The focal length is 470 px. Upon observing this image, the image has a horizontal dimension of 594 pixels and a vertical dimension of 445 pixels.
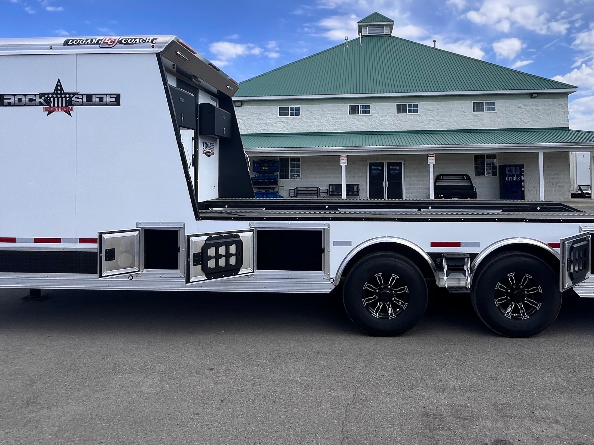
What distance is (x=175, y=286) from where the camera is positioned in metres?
5.12

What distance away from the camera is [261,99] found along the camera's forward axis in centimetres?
2459

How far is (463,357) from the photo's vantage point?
4.43 m

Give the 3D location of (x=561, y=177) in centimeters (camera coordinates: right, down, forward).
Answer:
(1302, -223, 2227)

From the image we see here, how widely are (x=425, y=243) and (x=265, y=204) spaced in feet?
7.96

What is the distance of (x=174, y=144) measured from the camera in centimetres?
494

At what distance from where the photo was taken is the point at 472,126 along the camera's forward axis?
77.2 feet

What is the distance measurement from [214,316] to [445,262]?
280cm

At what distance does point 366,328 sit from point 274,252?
127 cm

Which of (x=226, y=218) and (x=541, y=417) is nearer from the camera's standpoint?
(x=541, y=417)

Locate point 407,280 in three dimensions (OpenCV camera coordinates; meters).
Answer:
(1.13, 0.57, 4.85)

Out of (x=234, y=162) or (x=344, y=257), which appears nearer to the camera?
(x=344, y=257)

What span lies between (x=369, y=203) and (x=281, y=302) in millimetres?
1795

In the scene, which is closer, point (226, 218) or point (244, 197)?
point (226, 218)

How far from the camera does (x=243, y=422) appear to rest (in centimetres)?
348

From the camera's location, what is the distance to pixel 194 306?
6319 mm

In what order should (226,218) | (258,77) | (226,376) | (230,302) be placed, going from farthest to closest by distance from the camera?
(258,77), (230,302), (226,218), (226,376)

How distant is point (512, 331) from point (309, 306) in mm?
2454

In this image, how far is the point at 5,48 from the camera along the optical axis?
16.2 feet

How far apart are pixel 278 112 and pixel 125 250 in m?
20.7

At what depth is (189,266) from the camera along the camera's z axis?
186 inches

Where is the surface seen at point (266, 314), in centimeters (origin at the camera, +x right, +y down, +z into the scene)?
(-34, 108, 592)

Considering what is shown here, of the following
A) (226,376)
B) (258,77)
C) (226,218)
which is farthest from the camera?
(258,77)
